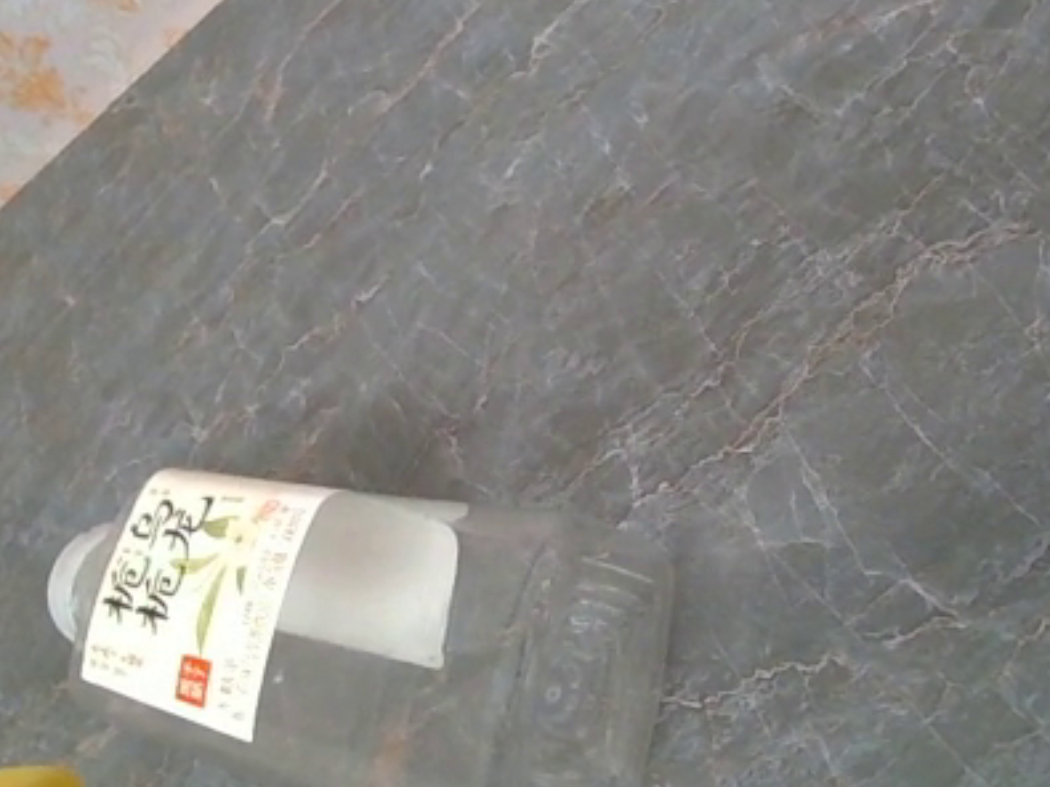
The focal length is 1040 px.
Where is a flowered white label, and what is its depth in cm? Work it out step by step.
Position in the image: (203, 562)
Edge pixels: (160, 709), (236, 479)
Apparent size = √((236 − 160)² + (709 − 479)²) = 242 px
Physical size ≈ 5.7 cm
Depth = focal length × physical size ÷ apparent size = 1040 × 5.7 ÷ 242 = 24.5 cm
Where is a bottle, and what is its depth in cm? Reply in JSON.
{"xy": [431, 663], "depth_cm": 20.0}
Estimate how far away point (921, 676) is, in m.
0.194
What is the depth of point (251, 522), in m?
0.246
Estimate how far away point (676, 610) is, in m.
0.232
